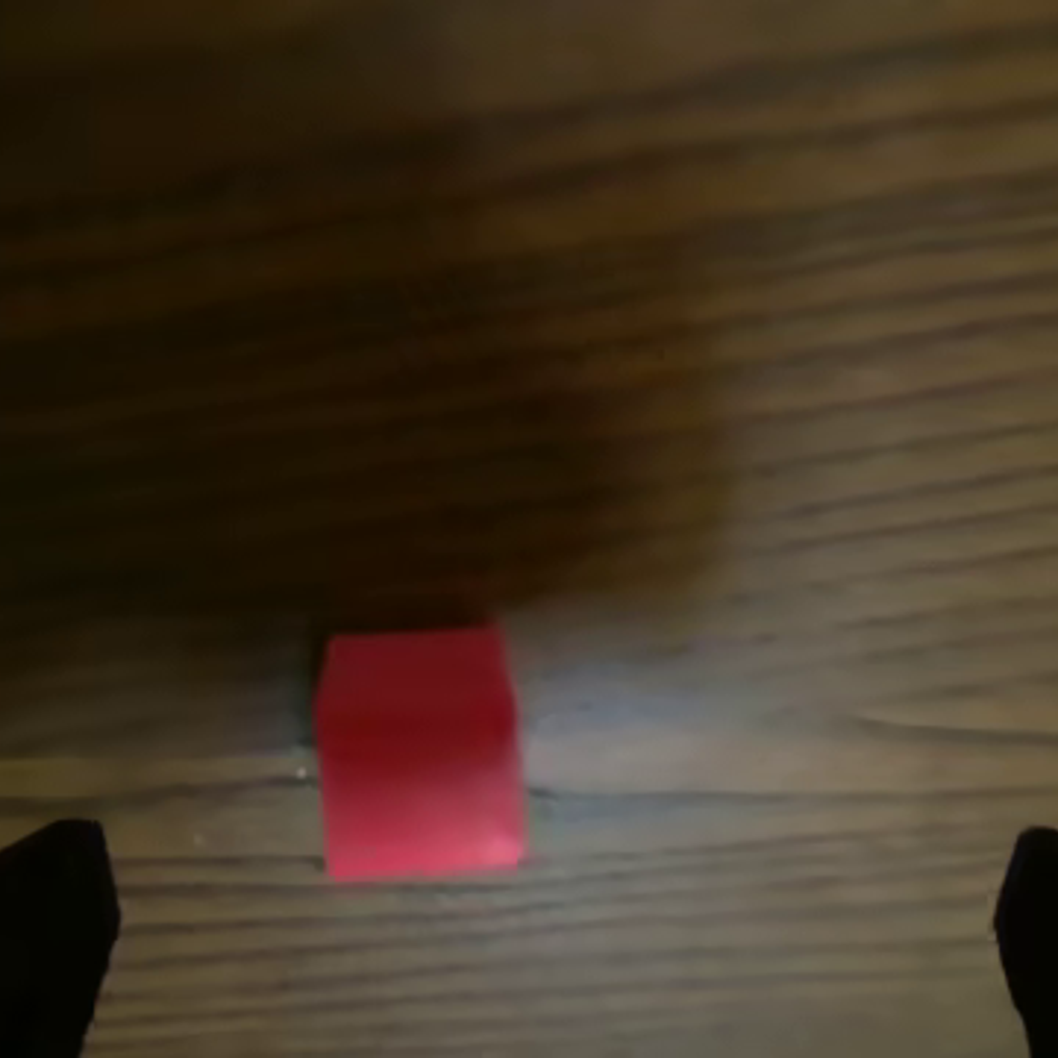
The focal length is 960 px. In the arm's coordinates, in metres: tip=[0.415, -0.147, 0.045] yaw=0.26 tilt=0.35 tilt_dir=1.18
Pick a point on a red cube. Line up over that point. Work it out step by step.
Red cube: at (421, 753)
Where the gripper would land: (514, 770)
Gap right in the image: about -0.012 m
Gap up in the image: about 0.003 m
Image right, in the arm's axes = (cos(yaw), sin(yaw)) = (cos(0.26), sin(0.26)) = (0.966, 0.257)
Image up, in the arm's axes = (-sin(yaw), cos(yaw)) = (-0.257, 0.966)
Move = gap right * image right + gap up * image up = -0.012 * (0.966, 0.257) + 0.003 * (-0.257, 0.966) = (-0.012, 0.000) m
Target = tip + move = (0.415, -0.147) + (-0.012, 0.000) = (0.403, -0.147) m
Distance to move = sqrt((-0.012)^2 + 0.000^2) = 0.012 m
Already lined up (within 0.02 m)? 0.012 < 0.02, so yes
